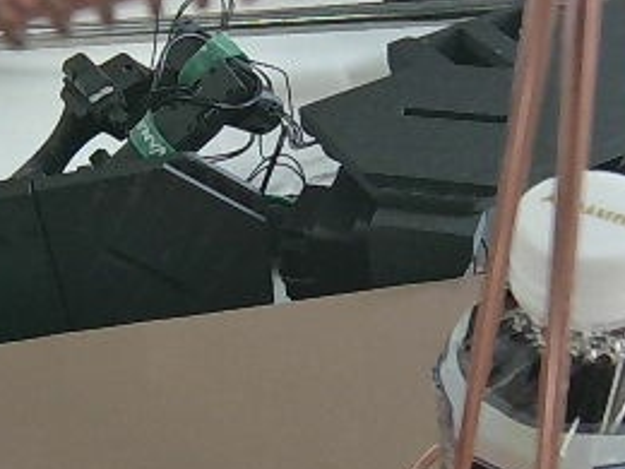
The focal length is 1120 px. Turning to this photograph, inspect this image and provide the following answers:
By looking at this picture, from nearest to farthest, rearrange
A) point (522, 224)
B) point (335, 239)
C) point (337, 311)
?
point (522, 224) < point (337, 311) < point (335, 239)

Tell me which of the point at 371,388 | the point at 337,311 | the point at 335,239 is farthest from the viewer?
the point at 335,239

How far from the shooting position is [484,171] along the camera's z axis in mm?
534

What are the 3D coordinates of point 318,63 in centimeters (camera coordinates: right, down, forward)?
(0.4, -12.5, 82.9)

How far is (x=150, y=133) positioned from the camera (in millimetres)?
628

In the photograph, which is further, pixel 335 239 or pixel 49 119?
pixel 49 119

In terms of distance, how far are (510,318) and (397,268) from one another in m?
0.287

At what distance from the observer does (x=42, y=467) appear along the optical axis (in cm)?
45.1

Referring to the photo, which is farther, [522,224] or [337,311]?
[337,311]

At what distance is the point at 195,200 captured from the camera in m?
0.536

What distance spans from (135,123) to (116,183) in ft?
0.515

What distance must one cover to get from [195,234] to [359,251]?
8.1 centimetres

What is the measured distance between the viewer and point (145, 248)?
0.549 metres

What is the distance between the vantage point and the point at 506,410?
239 millimetres

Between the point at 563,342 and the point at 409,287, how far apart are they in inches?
14.70

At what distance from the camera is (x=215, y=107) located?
63.3 cm

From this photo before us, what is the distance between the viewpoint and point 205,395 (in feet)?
1.558

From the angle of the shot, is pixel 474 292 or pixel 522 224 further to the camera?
pixel 474 292

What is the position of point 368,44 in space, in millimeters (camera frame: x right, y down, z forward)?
(41, -140, 838)

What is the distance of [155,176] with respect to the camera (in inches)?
20.57

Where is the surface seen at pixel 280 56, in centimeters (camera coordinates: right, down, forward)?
(-2.4, -12.9, 82.3)

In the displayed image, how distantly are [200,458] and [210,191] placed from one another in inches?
5.53

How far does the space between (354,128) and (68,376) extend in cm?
19.6
